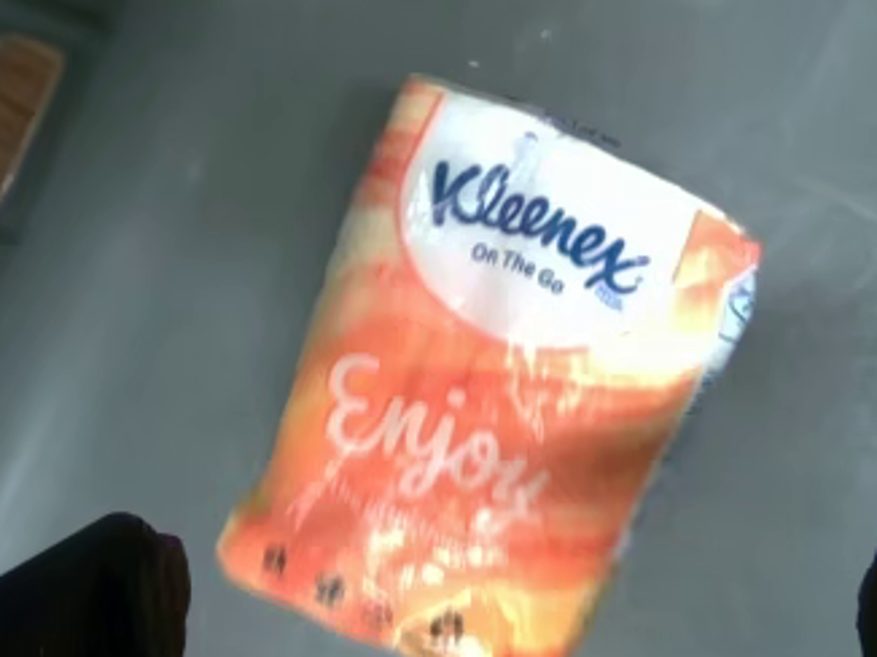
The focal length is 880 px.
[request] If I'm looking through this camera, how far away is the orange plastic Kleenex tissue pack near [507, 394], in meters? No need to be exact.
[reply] approximately 0.11 meters
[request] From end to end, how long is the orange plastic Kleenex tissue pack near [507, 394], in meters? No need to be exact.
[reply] approximately 0.07 meters
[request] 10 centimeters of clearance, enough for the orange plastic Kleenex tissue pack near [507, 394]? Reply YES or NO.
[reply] YES
